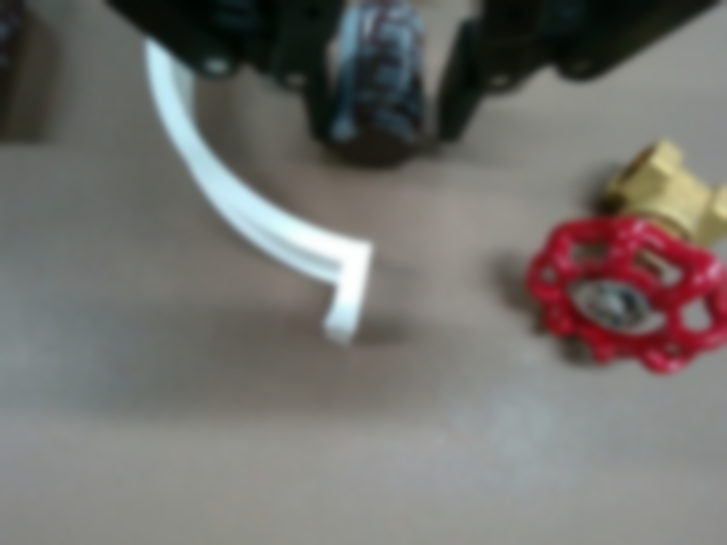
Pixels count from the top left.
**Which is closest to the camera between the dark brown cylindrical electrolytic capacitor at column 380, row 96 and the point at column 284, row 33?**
The point at column 284, row 33

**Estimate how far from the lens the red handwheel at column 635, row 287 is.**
4.4 inches

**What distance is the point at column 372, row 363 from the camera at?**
5.5 inches

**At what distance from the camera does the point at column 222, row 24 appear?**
4.0 inches

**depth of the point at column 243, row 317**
5.5 inches

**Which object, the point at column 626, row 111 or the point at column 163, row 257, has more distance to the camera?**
The point at column 626, row 111

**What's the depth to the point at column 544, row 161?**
6.4 inches

